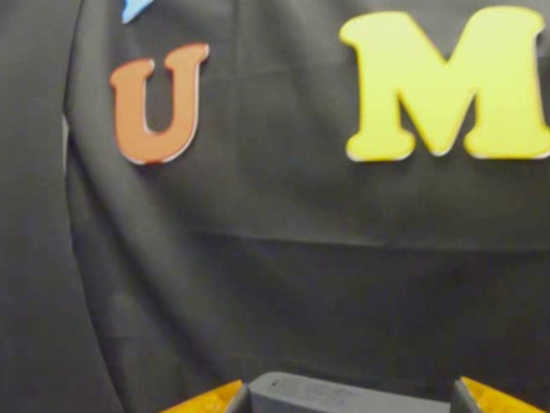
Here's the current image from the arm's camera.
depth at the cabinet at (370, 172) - no cabinet visible
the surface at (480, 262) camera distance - 62.1 centimetres
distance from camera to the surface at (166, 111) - 90.8 centimetres
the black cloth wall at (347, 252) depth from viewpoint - 73.7 centimetres
